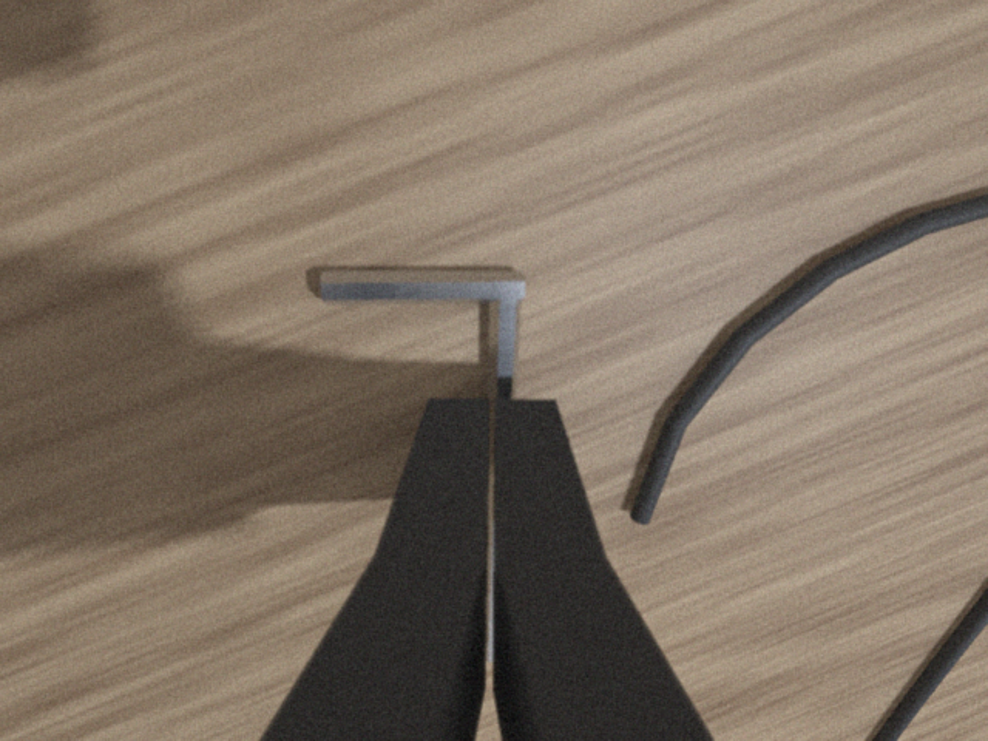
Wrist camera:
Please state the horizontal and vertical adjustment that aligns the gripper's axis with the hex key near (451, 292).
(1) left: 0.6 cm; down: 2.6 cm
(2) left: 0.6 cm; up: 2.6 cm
2
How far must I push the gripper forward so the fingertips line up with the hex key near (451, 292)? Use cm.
0.6 cm
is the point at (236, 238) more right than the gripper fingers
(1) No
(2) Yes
1
